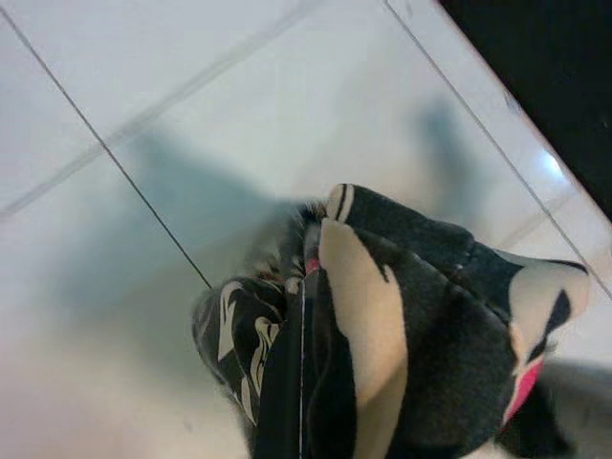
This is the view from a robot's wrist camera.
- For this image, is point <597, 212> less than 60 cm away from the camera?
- No.
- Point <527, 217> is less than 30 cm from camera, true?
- No.
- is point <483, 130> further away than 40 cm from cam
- Yes.
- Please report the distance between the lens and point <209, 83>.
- Depth: 69.3 cm.
